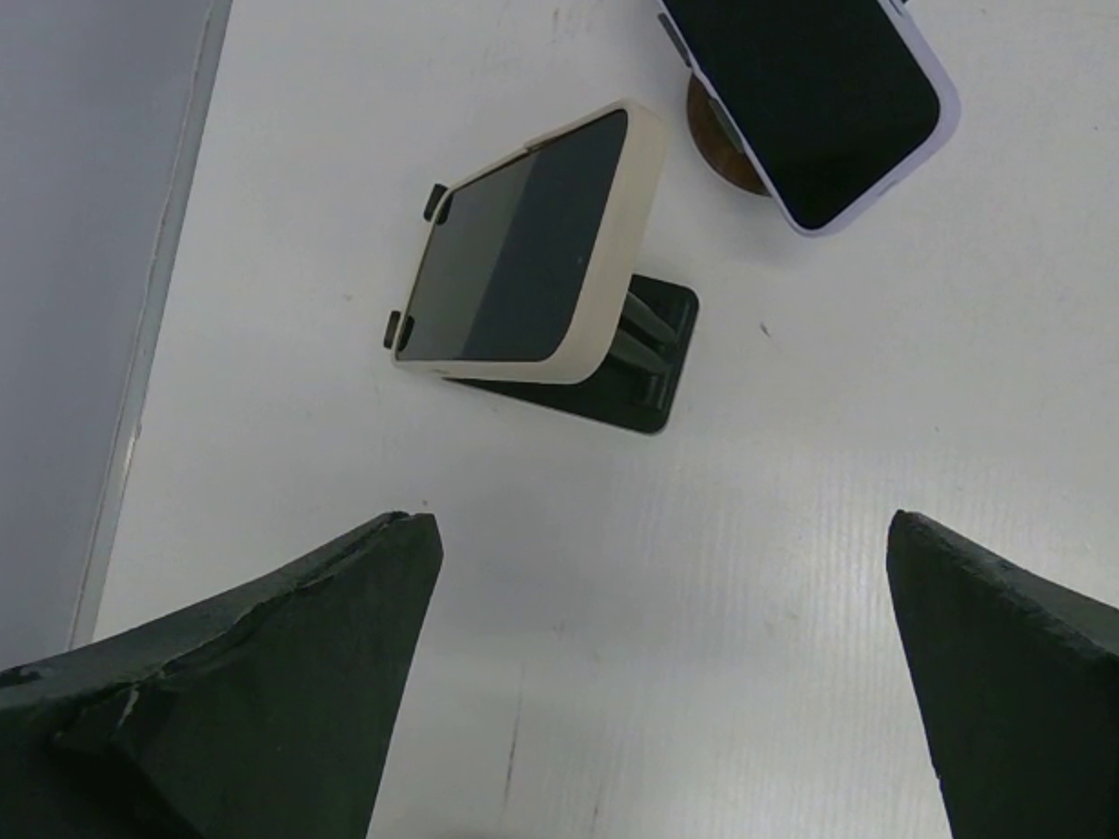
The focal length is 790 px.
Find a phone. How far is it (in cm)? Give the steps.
Location: (537, 224)
Edges: (493, 379), (565, 129)
Span in the image = sqrt((565 - 493)^2 + (379 - 129)^2) = 260 px
Actual span: about 7.7 cm
Depth = focal length * actual span / span in the image = 790 * 7.7 / 260 = 23.4 cm
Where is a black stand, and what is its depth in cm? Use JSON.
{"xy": [623, 397], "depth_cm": 35.3}
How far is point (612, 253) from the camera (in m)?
0.195
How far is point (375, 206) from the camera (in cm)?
39.1
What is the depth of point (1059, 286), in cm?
36.0
